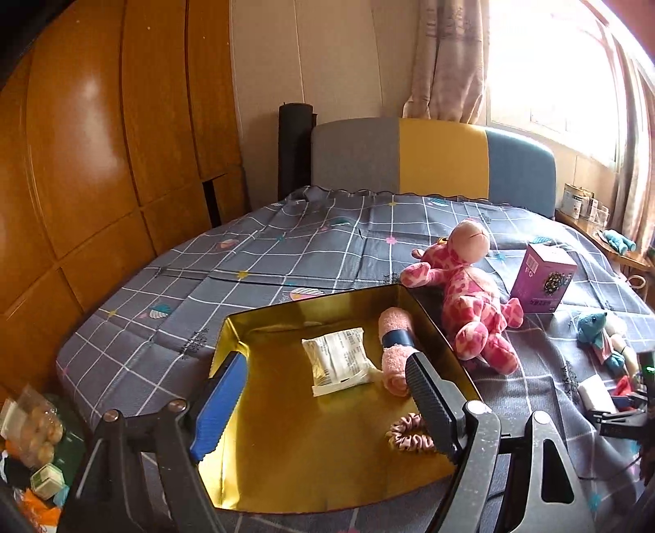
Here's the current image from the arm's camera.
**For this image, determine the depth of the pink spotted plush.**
around 28.1 cm

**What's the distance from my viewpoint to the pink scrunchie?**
around 21.0 cm

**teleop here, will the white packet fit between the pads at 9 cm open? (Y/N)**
Y

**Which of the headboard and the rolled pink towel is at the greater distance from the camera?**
the headboard

